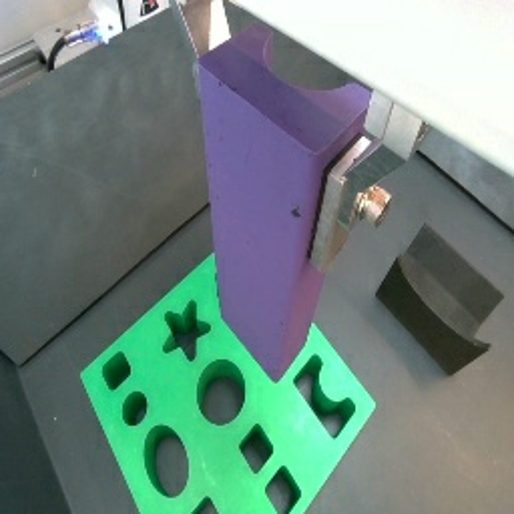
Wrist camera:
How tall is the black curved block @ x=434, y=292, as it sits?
0.062m.
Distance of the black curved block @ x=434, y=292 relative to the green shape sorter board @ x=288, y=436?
0.270m.
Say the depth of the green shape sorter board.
0.314m.
